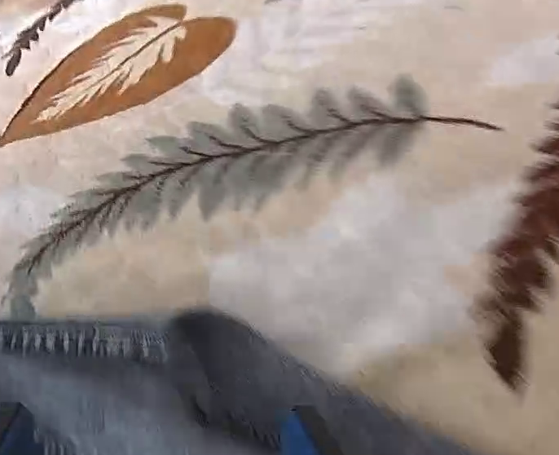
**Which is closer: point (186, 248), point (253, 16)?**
point (186, 248)

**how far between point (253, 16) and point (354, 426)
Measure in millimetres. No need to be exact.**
247

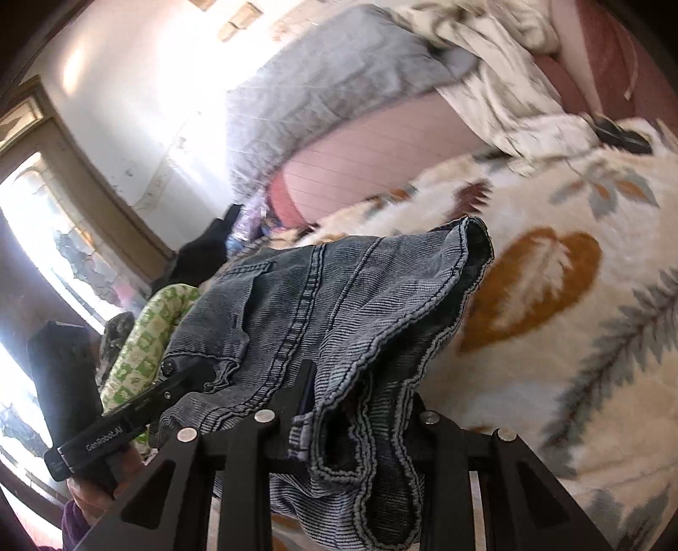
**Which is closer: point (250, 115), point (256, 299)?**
point (256, 299)

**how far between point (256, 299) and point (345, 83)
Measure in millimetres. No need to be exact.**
445

